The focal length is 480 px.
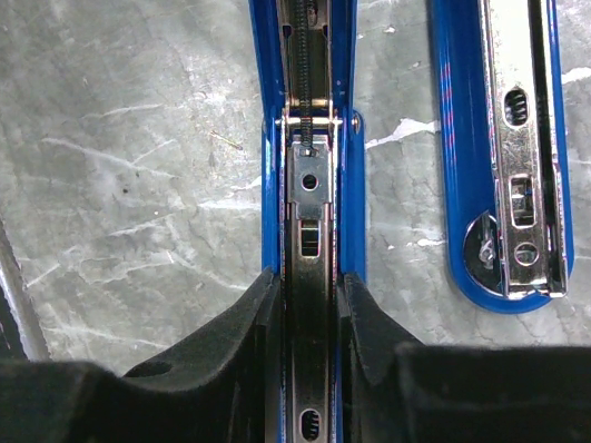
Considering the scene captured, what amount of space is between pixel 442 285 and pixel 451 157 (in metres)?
0.042

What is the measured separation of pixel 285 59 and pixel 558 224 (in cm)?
8.5

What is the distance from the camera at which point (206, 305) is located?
6.96 inches

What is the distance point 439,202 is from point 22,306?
0.538 ft

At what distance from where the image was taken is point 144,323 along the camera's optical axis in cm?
18.4

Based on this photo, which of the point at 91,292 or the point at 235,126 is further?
the point at 91,292

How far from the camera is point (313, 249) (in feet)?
0.452

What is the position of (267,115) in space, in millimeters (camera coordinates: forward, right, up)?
(141, -8, 31)

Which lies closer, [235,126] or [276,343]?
[276,343]

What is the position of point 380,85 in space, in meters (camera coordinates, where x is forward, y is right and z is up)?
(0.151, 0.027, 0.043)

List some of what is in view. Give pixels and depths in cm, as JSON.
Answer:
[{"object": "stapler", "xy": [308, 178], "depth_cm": 13.9}]

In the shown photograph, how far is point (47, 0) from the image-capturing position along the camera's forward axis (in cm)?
17.6

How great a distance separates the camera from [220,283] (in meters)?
0.174

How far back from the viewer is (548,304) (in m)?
0.147

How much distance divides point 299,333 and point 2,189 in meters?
0.132

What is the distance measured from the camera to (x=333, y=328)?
13.8 centimetres

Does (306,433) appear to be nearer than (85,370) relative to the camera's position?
No

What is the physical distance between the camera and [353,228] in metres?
0.143
